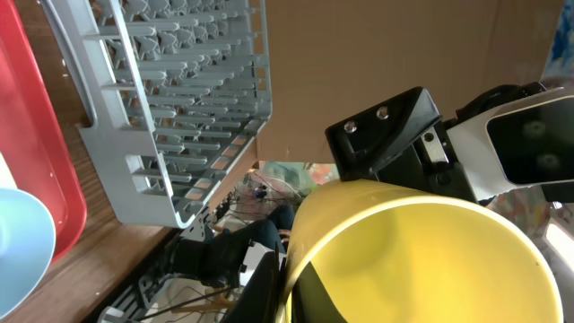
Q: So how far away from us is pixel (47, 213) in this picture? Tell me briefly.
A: 0.27 metres, roughly.
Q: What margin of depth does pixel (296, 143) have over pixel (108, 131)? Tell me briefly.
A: by 0.65 metres
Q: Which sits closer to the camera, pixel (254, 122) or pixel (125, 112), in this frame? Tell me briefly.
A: Pixel (125, 112) is nearer the lens.
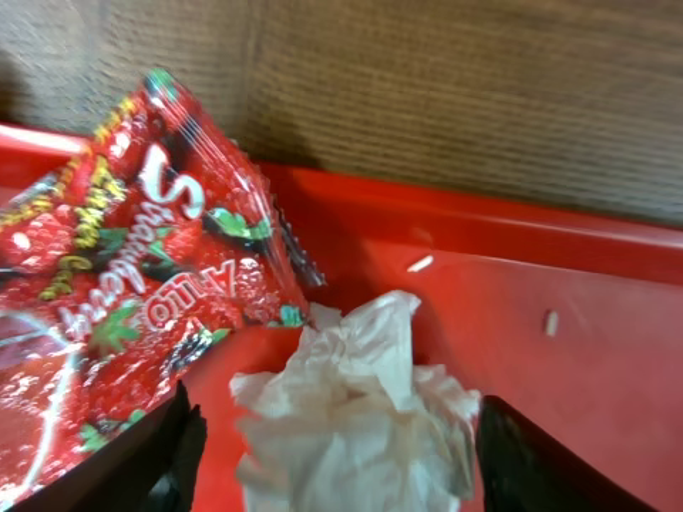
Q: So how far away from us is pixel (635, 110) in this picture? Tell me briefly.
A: 0.12 metres, roughly.
